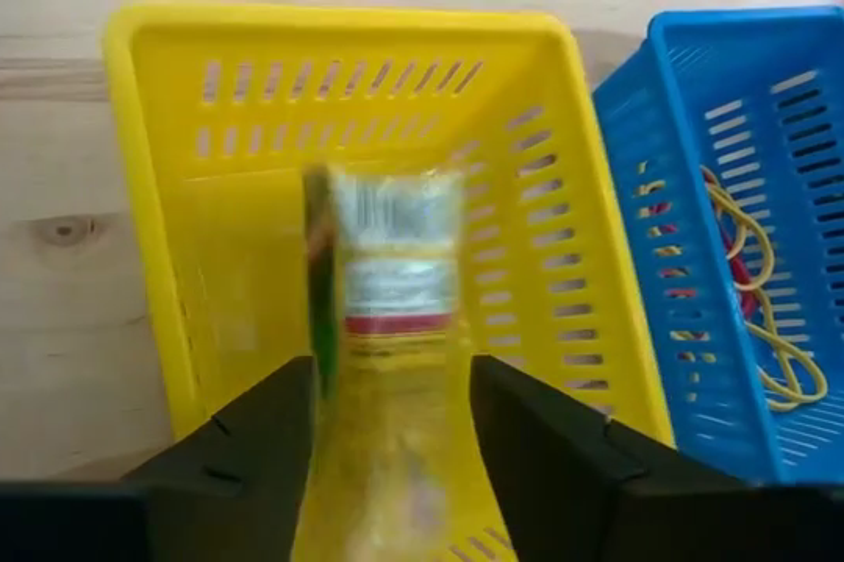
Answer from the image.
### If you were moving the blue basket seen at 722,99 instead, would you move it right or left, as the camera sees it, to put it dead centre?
left

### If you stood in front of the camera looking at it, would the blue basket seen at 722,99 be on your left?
yes

